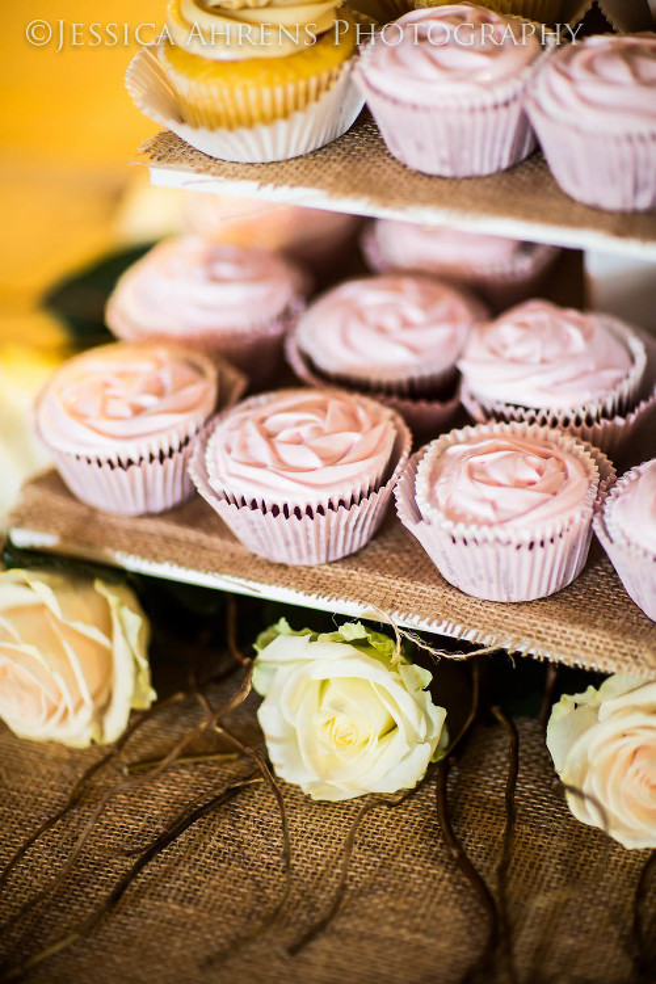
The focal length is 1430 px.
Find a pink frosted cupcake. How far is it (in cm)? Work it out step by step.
Location: (303, 471)
Endpoints: (198, 490), (406, 455)
Size in the image = √((406 − 198)² + (490 − 455)²) = 211 px
Actual size ≈ 7.3 cm
Depth = focal length × actual size / size in the image = 1430 × 7.3 / 211 = 49.5 cm
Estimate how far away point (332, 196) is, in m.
0.453
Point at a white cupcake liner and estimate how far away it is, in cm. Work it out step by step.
Location: (255, 137)
Endpoints: (134, 100), (347, 129)
Size in the image = √((347 − 134)² + (129 − 100)²) = 215 px
Actual size ≈ 7.1 cm
Depth = focal length × actual size / size in the image = 1430 × 7.1 / 215 = 47.2 cm
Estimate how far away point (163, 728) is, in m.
0.559
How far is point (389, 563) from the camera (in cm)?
50.6
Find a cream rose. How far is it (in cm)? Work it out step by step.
Location: (345, 711)
Endpoints: (256, 648), (427, 766)
Size in the image = √((427 − 256)² + (766 − 648)²) = 208 px
Actual size ≈ 7.1 cm
Depth = focal length × actual size / size in the image = 1430 × 7.1 / 208 = 48.8 cm
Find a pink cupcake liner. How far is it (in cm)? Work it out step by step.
Location: (505, 547)
Endpoints: (419, 539), (589, 524)
Size in the image = √((589 − 419)² + (539 − 524)²) = 171 px
Actual size ≈ 5.7 cm
Depth = focal length × actual size / size in the image = 1430 × 5.7 / 171 = 47.7 cm
